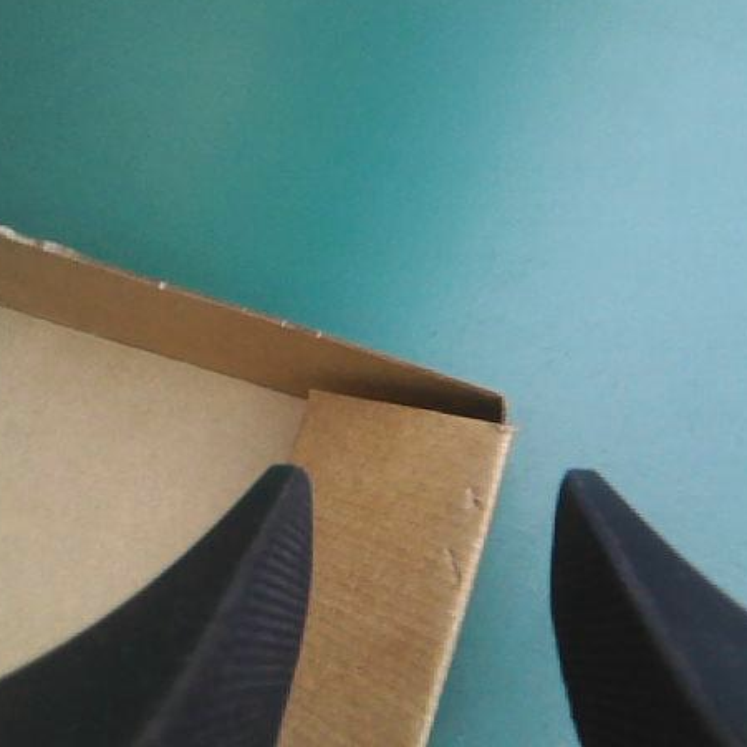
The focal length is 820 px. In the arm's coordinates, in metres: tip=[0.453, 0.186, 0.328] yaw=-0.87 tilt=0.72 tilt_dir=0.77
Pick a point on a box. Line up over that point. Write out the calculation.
Box: at (60, 481)
Spot straight below the gripper: (450, 570)
Offset right in the image ~ -0.173 m
Offset up in the image ~ 0.040 m
Image right, in the arm's axes = (cos(yaw), sin(yaw)) = (cos(-0.87), sin(-0.87)) = (0.645, -0.764)
Image up, in the arm's axes = (-sin(yaw), cos(yaw)) = (0.764, 0.645)
Move = offset right * image right + offset up * image up = -0.173 * (0.645, -0.764) + 0.040 * (0.764, 0.645) = (-0.081, 0.158) m
New position = tip + move = (0.453, 0.186) + (-0.081, 0.158) = (0.372, 0.344) m
Distance to move = sqrt((-0.081)**2 + 0.158**2) = 0.178 m
Lined up to begin with (within 0.02 m)? 0.178 >= 0.02, so no
